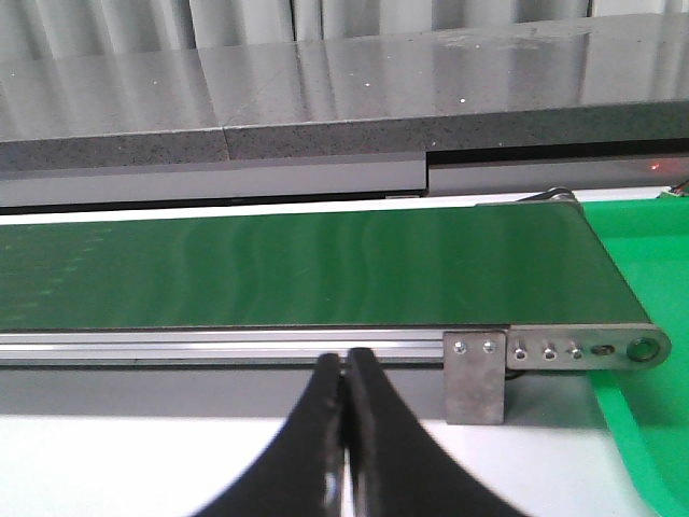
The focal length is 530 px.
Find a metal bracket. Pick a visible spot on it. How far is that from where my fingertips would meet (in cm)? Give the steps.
Where the fingertips would meet: pixel (351, 390), depth ≈ 11.7 cm
Metal bracket: pixel (476, 377), depth ≈ 29.6 cm
Forward = object depth - fingertip depth = 29.6 - 11.7 = 17.9 cm
Right of the fingertips ≈ 7.1 cm
Down from the fingertips ≈ 4.1 cm
Straight-line distance = sqrt(forward^2 + right^2 + down^2) = sqrt(17.9^2 + 7.1^2 + 4.1^2) = 19.7 cm
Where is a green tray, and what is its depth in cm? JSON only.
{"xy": [636, 270], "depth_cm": 42.6}
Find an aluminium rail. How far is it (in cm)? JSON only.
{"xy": [214, 346], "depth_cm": 31.1}
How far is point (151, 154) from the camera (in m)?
0.596
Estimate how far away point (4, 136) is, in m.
0.623
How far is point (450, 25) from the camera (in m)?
1.097
